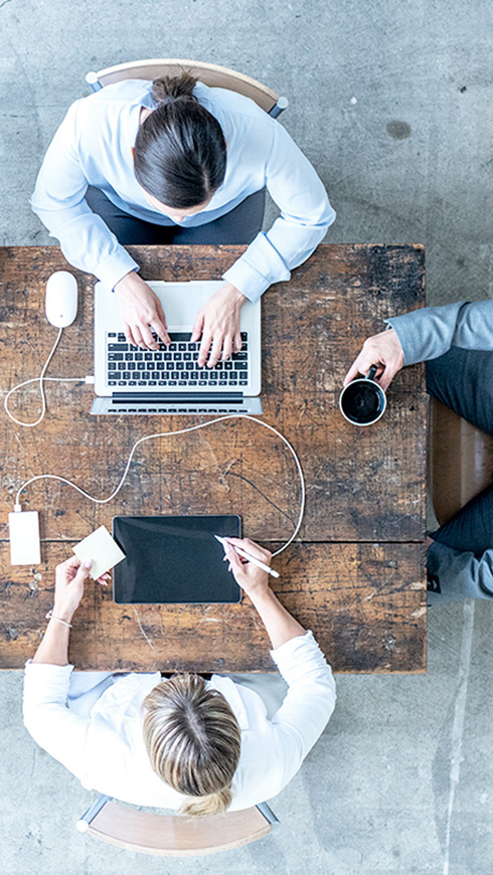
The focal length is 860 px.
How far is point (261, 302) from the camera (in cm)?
162.7
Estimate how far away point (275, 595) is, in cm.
159.8
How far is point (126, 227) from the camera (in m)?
1.801
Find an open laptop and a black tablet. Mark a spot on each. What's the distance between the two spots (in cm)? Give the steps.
Open laptop: at (175, 361), depth ≈ 160.2 cm
Black tablet: at (174, 559), depth ≈ 159.8 cm
Offset in the image plane ≈ 36.8 cm
Depth offset = 160.2 - 159.8 = 0.4 cm
Straight-line distance = √(offset in the image plane² + depth offset²) = √(36.8² + 0.4²) = 36.8 cm
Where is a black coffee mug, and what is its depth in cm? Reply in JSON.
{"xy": [363, 400], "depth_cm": 157.6}
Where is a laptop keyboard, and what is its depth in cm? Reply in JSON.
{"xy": [172, 365], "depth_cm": 160.1}
